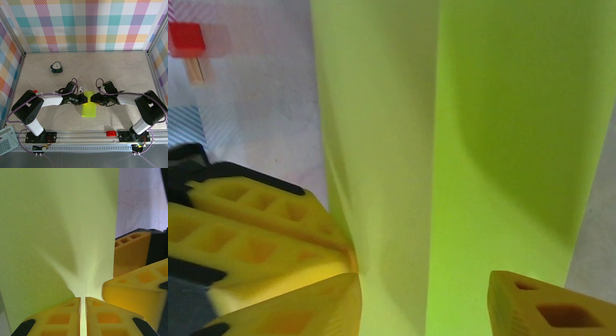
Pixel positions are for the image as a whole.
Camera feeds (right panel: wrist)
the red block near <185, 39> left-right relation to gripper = left
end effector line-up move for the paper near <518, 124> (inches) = 1.1 right and 1.8 up
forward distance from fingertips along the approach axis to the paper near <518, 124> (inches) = 0.7
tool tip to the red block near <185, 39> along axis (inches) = 12.7
